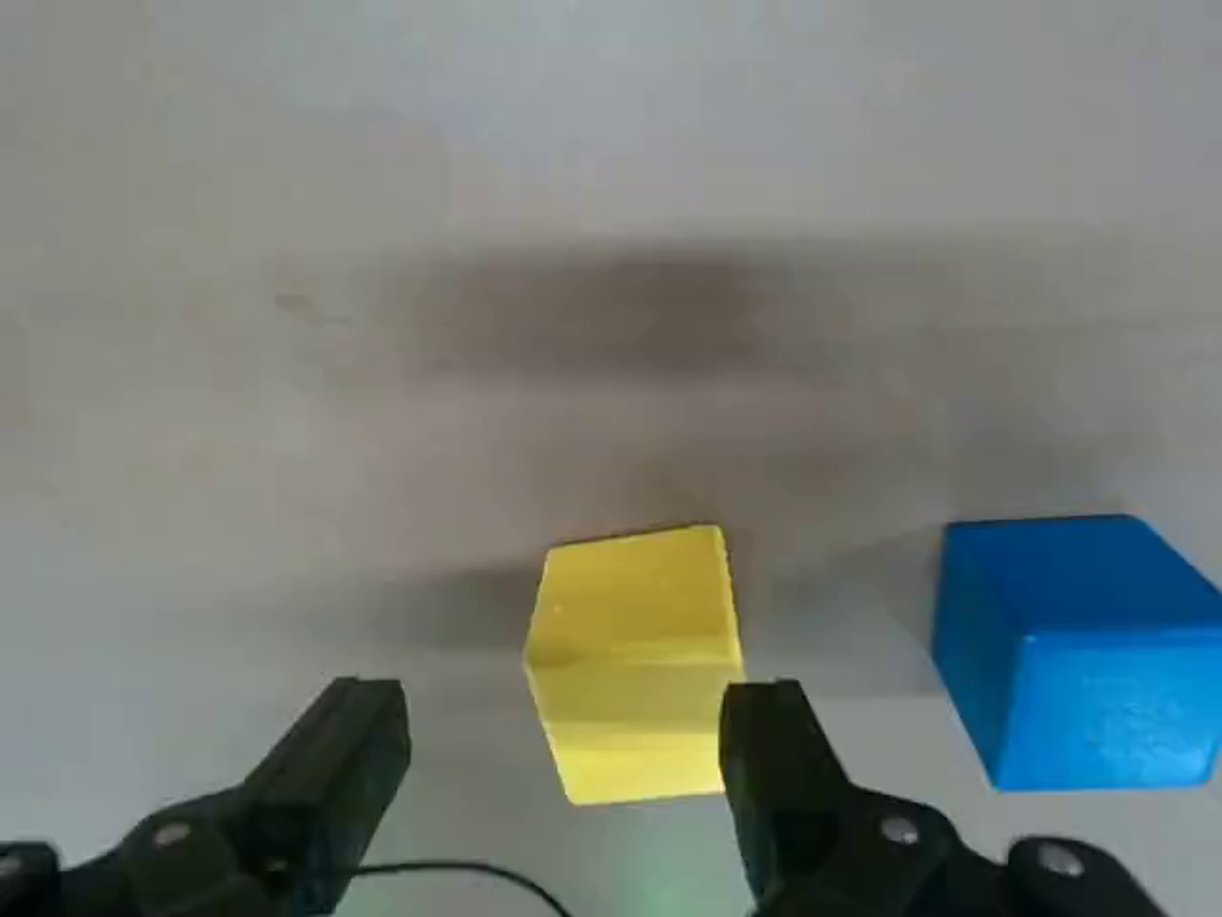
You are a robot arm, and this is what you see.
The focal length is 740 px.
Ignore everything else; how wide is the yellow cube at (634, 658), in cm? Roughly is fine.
5 cm
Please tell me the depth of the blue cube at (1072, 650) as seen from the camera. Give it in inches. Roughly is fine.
6 in
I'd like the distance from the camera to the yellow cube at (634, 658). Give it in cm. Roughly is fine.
16 cm
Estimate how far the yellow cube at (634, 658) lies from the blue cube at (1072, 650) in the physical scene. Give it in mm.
94 mm
